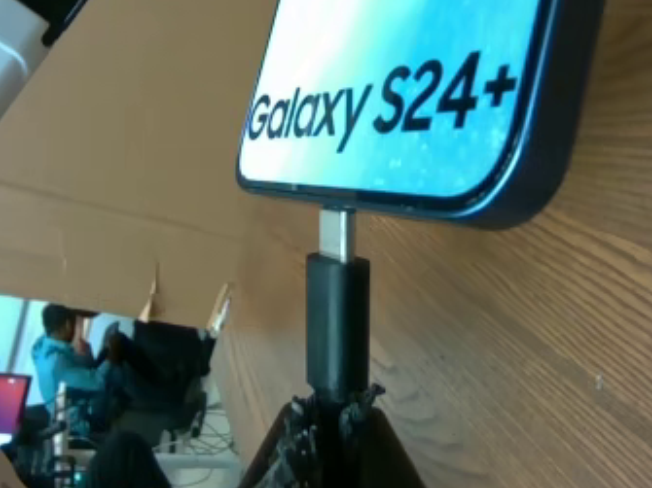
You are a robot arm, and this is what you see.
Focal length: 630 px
How much farther than the point at (514, 150) is the point at (588, 210) from the camera? 11.5 inches
Are the camera and the point at (98, 162) separated by more than 20 inches? Answer yes or no. yes
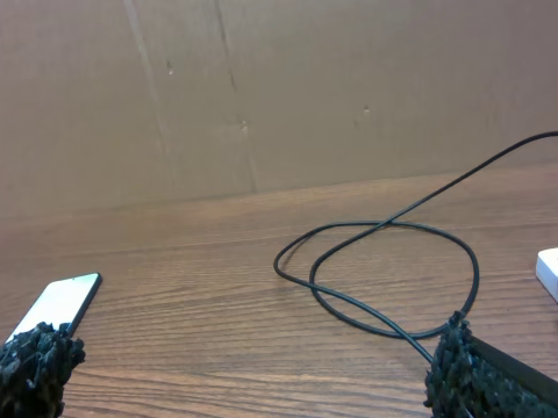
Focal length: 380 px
How much farther than the point at (489, 287) is the point at (217, 286) from the camera? 2.8 inches
Are the camera and the point at (301, 360) separated by more than 20 inches? Answer yes or no. no
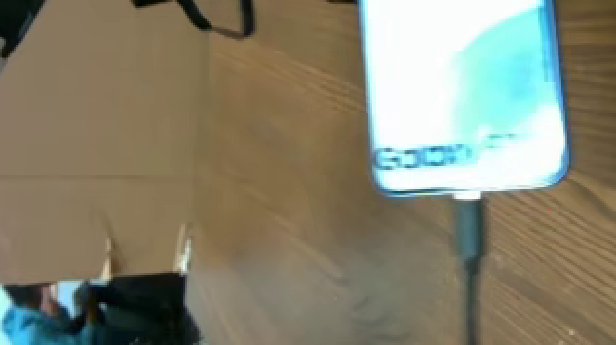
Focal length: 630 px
How much farther than the point at (476, 266) is the point at (316, 293) from the camera? 8.1 inches
Are the camera and the point at (234, 28) separated by more than 20 inches? Answer yes or no. yes
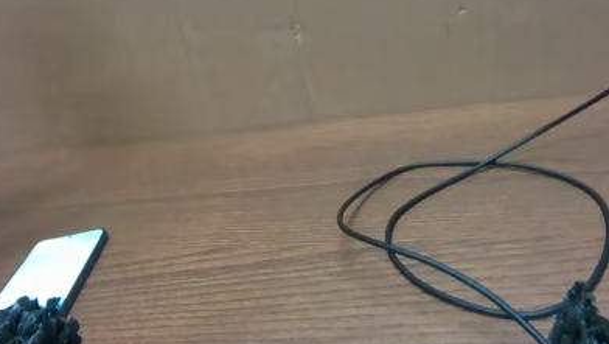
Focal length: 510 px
Are the camera and the point at (505, 131) separated by more than 40 inches? Answer yes or no. no
